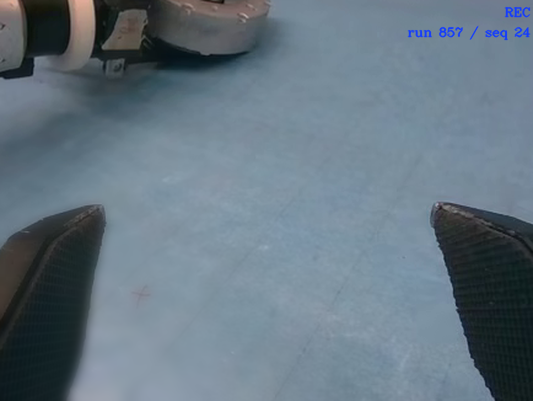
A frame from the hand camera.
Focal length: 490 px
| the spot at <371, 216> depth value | 22.8 cm |
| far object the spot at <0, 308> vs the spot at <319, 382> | the spot at <319, 382> |
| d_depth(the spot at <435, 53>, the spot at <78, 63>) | 5.5 cm |
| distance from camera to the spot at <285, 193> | 24.2 cm |
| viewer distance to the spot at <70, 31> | 26.1 cm |
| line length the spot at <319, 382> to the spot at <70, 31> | 22.3 cm |
